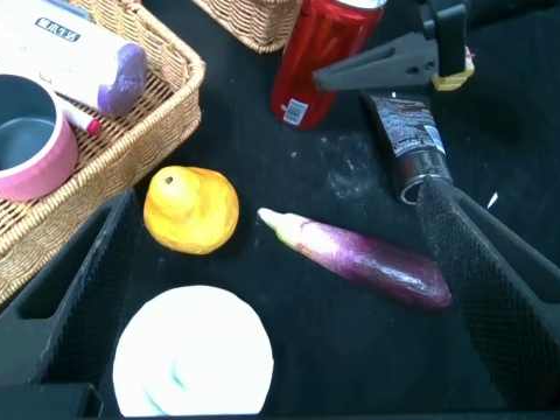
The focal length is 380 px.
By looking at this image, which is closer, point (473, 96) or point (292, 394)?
point (292, 394)

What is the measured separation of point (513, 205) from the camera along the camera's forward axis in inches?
15.53

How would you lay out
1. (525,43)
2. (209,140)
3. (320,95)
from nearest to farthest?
(320,95) → (209,140) → (525,43)

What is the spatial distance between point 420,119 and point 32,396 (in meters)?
0.383

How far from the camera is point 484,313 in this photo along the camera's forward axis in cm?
9.3

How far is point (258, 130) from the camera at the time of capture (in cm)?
36.3

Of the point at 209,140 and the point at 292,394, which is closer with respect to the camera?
the point at 292,394

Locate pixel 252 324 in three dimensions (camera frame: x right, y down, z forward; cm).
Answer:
(-2.0, 8.1, 26.6)

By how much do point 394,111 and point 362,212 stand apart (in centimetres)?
11.1

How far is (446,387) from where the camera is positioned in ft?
1.030

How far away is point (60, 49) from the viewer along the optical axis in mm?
273

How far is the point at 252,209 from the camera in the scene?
1.094 ft

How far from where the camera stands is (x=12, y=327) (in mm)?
69

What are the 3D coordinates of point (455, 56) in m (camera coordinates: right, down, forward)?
(0.108, -0.095, 0.241)

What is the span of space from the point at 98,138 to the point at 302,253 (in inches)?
8.00

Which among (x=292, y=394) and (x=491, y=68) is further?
(x=491, y=68)

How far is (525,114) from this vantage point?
0.442m

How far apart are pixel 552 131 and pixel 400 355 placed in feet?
1.033

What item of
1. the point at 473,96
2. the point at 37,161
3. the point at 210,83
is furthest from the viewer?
the point at 473,96

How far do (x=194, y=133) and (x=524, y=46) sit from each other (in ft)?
1.374

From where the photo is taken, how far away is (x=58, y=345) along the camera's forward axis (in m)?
0.068

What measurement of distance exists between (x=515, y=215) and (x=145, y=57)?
380 mm

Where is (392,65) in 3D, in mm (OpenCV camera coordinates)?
(69, -90, 240)
